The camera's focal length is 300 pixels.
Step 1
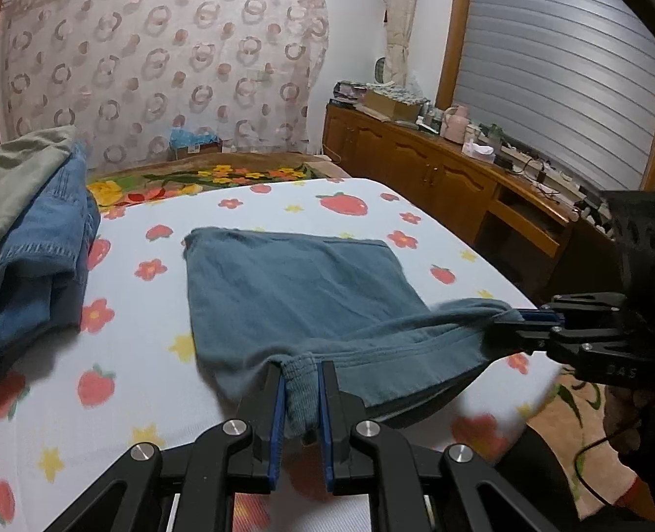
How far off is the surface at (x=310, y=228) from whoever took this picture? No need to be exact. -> Roughly 0.38 m
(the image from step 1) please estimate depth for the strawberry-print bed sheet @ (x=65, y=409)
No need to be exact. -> Roughly 0.14 m
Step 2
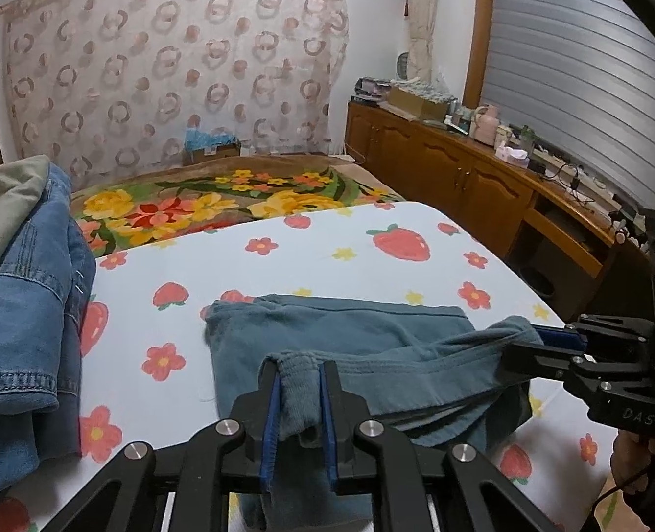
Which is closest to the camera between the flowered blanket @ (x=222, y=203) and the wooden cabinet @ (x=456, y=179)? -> The flowered blanket
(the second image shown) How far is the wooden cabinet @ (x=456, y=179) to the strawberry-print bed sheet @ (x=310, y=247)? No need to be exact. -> Roughly 1.38 m
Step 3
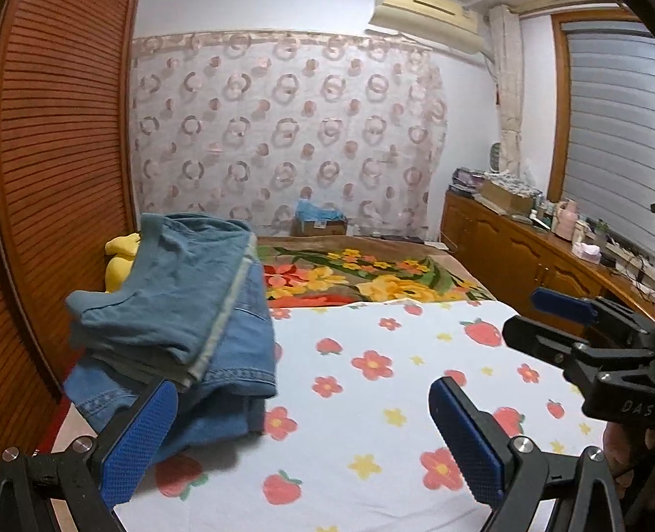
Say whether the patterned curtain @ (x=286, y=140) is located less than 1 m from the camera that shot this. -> No
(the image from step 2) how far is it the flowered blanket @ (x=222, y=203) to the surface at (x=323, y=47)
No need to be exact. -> Roughly 1.52 m
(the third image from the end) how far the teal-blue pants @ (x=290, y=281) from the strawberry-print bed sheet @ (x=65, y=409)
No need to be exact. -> Roughly 0.22 m
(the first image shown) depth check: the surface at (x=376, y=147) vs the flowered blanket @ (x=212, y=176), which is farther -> The surface at (x=376, y=147)
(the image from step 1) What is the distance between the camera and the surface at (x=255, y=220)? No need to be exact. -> Roughly 0.38 m
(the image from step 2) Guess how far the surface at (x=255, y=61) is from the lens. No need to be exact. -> Roughly 1.59 m
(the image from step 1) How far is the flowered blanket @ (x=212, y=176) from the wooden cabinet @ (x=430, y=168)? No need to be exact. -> Roughly 1.11 m
